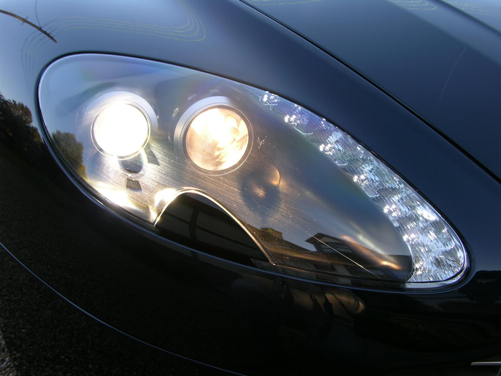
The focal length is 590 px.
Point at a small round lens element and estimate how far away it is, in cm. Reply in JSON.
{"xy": [217, 139], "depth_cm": 64.9}
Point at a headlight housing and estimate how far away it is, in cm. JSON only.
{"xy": [246, 171], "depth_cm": 64.4}
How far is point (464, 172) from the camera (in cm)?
63.3
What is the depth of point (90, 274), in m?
0.694
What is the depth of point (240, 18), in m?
0.713
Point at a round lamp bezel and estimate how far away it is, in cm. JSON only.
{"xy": [192, 116], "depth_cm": 65.4}
